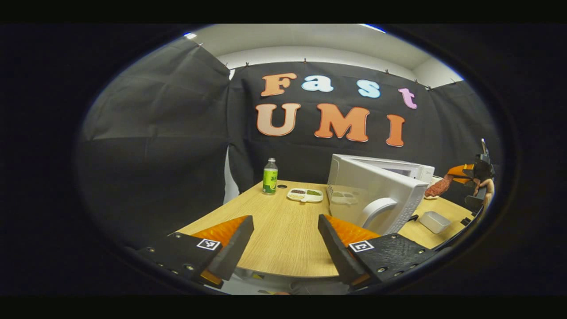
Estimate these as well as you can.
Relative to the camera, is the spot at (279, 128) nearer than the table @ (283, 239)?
No
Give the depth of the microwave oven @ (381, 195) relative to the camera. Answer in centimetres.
16.6 centimetres.
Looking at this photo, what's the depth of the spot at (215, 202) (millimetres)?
The camera is 1040 millimetres from the spot at (215, 202).
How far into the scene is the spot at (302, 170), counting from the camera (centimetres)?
It's 98.3 centimetres away.
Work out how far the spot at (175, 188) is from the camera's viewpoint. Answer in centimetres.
Somewhere near 64.8 centimetres.
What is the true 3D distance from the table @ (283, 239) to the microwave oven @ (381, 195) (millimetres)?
Somewhere around 273 millimetres.
